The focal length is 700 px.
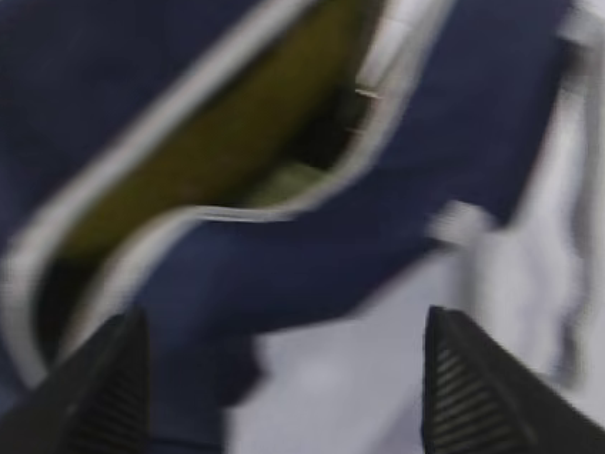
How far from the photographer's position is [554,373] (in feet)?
1.28

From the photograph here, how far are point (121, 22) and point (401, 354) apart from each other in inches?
9.95

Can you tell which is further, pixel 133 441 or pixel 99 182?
pixel 99 182

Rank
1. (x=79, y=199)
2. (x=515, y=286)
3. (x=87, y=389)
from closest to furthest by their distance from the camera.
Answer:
(x=87, y=389)
(x=79, y=199)
(x=515, y=286)

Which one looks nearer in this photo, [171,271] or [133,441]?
[133,441]

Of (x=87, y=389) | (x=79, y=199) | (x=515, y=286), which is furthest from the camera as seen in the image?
(x=515, y=286)

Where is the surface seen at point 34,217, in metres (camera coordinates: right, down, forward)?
(-0.064, -0.002, 0.167)

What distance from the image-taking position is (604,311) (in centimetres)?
42.3

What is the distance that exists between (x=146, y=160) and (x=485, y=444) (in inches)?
4.88

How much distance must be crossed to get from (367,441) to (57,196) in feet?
0.75

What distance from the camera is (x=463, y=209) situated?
0.20 meters

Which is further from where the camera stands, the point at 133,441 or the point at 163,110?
the point at 163,110

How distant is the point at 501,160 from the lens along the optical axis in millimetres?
213

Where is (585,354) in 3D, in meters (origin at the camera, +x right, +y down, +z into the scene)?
(0.159, 0.071, 0.400)

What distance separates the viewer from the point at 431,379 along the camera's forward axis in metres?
0.12

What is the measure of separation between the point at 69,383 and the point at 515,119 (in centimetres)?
17.1

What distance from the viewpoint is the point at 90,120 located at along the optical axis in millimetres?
180

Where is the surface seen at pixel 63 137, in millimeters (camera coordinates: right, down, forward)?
(-61, -23, 177)

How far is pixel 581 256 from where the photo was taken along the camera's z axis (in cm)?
44.9

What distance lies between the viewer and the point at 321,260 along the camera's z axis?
0.18m

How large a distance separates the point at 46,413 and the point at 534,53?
198mm

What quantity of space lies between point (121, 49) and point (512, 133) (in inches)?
4.72

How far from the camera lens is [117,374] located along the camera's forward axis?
0.324ft
